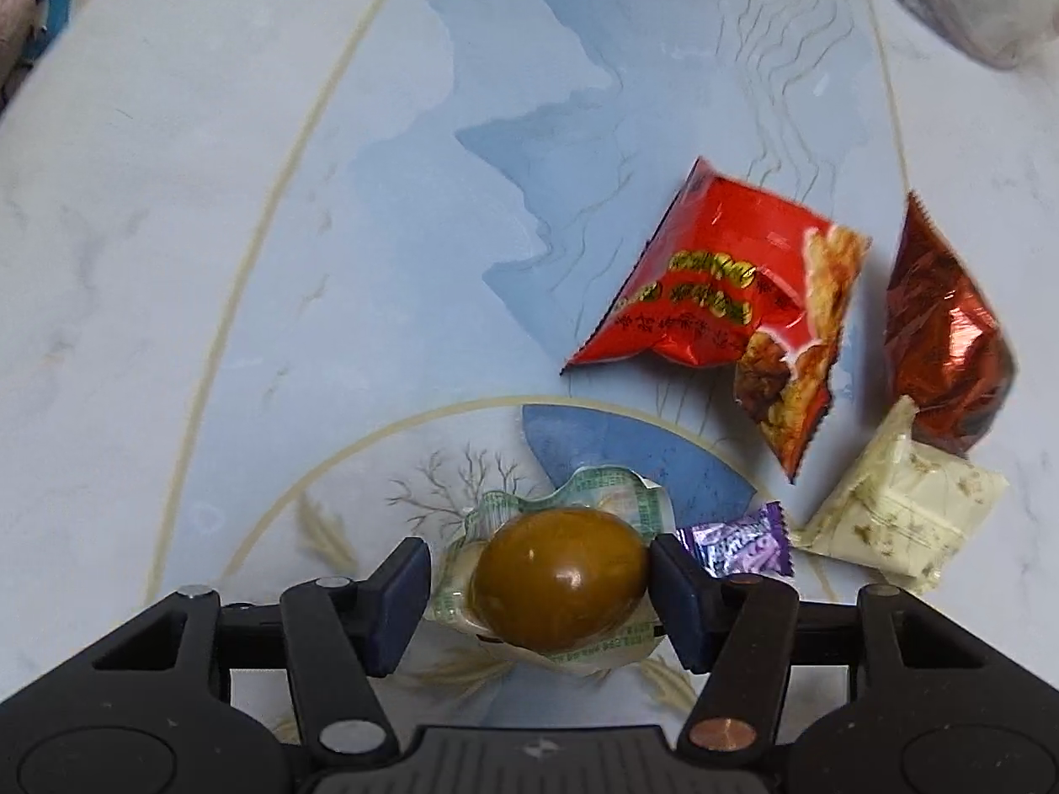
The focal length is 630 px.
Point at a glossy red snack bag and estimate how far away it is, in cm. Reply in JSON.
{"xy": [744, 274], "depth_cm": 18.1}
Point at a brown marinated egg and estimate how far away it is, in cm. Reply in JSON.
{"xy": [556, 578], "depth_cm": 13.3}
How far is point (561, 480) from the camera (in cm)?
21.9
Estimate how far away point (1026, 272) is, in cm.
29.1
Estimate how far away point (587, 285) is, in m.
0.239
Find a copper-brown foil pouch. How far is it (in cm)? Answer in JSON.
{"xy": [949, 358], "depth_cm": 19.8}
